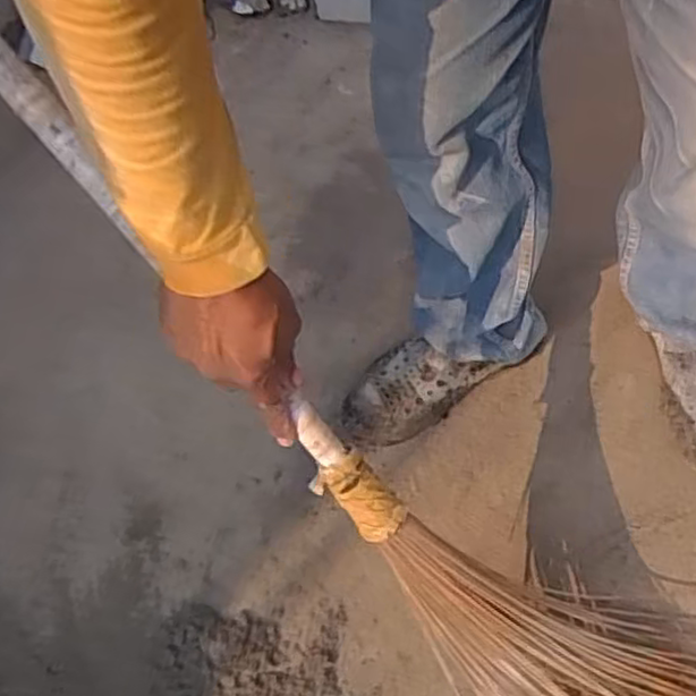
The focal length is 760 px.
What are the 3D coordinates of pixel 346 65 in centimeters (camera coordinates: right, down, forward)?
(0.5, -48.6, 131.8)

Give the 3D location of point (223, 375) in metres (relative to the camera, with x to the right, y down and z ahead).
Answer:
(-0.085, 0.020, 0.571)

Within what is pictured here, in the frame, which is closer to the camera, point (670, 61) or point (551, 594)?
point (670, 61)

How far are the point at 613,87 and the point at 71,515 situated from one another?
1.105 meters

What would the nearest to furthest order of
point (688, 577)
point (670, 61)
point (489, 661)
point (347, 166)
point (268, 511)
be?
point (670, 61)
point (489, 661)
point (688, 577)
point (268, 511)
point (347, 166)

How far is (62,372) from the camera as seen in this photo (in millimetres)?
1063

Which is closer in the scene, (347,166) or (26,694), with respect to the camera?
(26,694)

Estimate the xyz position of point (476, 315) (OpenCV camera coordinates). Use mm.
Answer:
(147, -36, 835)

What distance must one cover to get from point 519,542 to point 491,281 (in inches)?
11.80

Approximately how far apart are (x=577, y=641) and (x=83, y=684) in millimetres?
517

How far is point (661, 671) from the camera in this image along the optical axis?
0.729 m

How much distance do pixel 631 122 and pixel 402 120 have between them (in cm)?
88.1

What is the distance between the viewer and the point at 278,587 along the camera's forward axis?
2.855 ft

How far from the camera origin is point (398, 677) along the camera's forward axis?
0.801m

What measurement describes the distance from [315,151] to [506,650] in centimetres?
85.2

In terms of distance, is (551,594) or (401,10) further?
(551,594)

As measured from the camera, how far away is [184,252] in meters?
0.494

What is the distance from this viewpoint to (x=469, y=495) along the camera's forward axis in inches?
34.90

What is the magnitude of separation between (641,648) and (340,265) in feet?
2.103

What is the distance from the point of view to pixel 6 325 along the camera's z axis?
1120mm

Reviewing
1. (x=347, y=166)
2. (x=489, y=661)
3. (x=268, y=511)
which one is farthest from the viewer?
(x=347, y=166)

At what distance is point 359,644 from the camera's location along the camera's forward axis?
82.3 centimetres

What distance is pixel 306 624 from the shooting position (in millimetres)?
844
